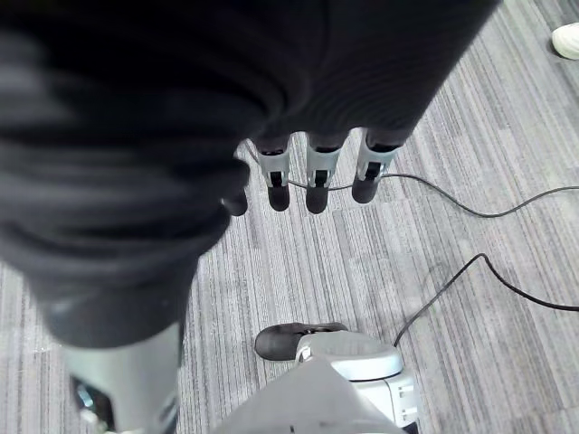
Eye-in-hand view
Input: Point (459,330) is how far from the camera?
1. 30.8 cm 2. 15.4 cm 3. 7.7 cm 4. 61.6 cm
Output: 4
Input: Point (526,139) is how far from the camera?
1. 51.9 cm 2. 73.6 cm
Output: 2
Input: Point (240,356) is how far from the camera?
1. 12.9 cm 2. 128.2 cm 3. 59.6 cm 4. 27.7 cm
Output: 3
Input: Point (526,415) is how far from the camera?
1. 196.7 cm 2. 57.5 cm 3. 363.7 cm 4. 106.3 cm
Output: 2
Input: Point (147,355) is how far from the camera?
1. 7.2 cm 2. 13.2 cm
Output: 1
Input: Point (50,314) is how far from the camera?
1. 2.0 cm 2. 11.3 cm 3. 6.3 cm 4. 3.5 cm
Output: 3
